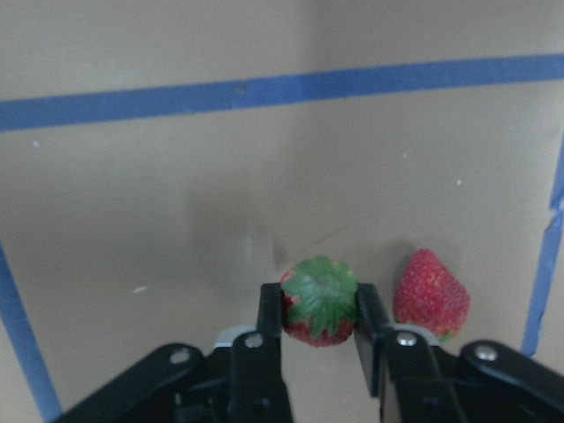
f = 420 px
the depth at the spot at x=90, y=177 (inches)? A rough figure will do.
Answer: Roughly 6 inches.
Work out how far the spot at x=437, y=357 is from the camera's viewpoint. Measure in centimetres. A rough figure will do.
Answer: About 11 centimetres from the camera.
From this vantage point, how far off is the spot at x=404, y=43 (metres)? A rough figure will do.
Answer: Looks like 0.15 metres.
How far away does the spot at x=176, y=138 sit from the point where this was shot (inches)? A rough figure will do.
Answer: Estimated at 6 inches.
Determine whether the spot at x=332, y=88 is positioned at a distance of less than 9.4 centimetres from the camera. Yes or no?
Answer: No.
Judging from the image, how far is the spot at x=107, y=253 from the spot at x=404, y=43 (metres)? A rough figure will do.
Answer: Around 0.14 metres, point to point.
